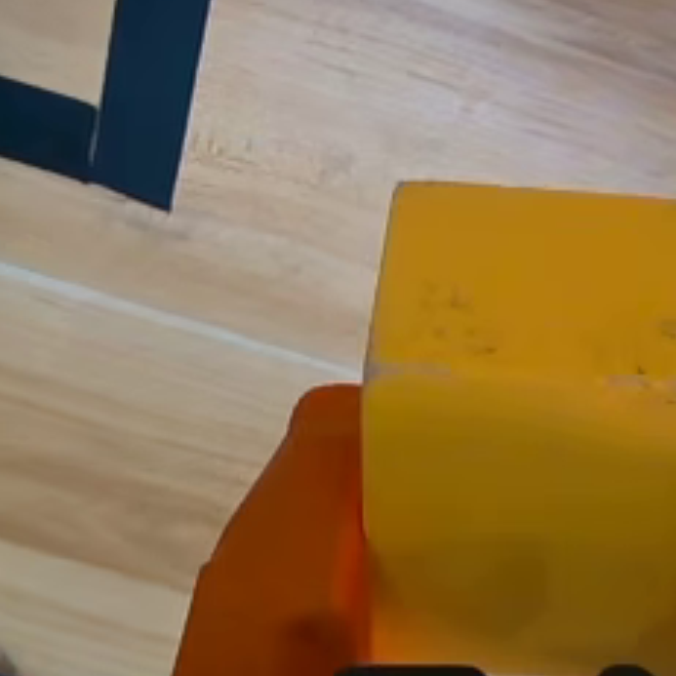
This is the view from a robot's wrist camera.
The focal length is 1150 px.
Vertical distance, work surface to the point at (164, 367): 0.0 cm
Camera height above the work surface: 24.2 cm
